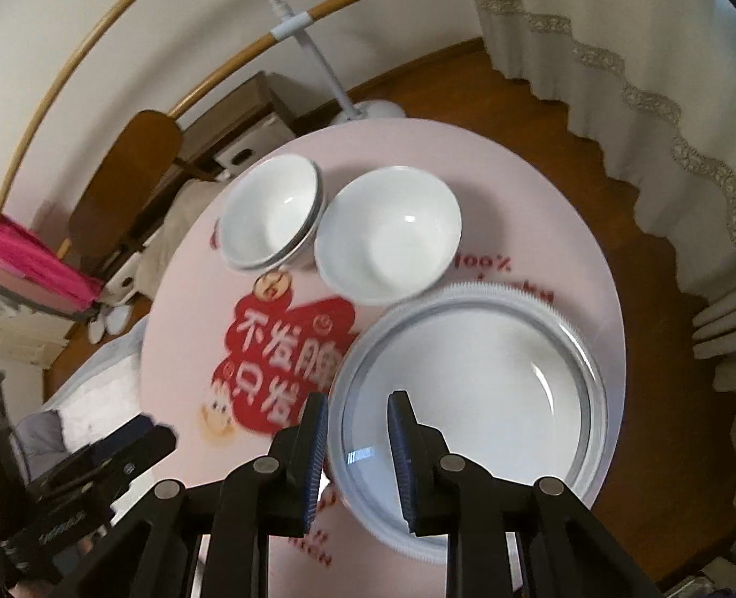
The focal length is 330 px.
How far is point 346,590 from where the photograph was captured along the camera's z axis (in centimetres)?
21.3

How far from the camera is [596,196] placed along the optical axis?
0.841 meters

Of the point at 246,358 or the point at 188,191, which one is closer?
the point at 246,358

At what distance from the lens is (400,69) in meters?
1.317

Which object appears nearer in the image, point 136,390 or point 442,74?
point 136,390

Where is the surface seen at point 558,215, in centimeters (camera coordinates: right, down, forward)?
(16.6, -7.5, 24.8)

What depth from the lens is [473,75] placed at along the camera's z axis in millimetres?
1175

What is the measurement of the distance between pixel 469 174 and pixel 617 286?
781mm

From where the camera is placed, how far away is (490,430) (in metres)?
0.211

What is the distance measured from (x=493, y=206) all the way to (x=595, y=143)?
1.037 meters

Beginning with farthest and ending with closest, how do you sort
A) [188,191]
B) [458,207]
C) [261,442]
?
[188,191] → [261,442] → [458,207]

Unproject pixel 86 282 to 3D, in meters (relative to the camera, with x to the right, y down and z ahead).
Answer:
(-1.451, -0.107, 1.252)

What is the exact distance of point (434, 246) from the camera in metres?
0.256

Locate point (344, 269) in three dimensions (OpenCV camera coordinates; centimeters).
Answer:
(-1.8, -2.4, 25.8)

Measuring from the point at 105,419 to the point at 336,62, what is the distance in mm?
1688

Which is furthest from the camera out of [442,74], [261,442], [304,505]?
[442,74]

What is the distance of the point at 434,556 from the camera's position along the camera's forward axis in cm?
17.2

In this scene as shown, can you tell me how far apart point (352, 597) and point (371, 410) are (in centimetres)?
18.9

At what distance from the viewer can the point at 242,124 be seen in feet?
3.331

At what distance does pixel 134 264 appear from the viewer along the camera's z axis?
135.6cm

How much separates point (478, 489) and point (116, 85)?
1671 mm

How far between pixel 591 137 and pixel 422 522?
4.156 feet

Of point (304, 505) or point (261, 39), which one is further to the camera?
point (261, 39)
